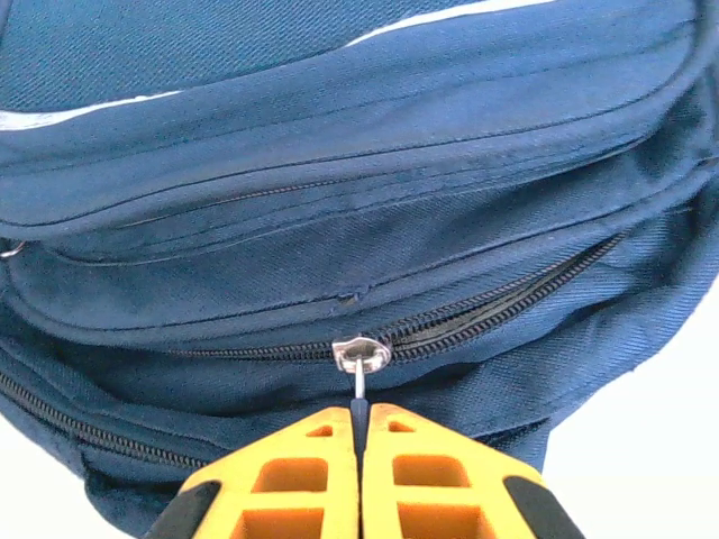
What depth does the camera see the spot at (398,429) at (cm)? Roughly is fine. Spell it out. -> eight centimetres
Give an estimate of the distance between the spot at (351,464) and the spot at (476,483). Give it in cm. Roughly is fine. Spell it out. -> two centimetres
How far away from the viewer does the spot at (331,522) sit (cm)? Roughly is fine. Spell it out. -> five centimetres
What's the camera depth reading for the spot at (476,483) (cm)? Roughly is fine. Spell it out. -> six centimetres
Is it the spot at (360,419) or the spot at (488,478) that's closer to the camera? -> the spot at (488,478)
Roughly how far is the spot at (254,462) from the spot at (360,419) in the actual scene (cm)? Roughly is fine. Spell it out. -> two centimetres
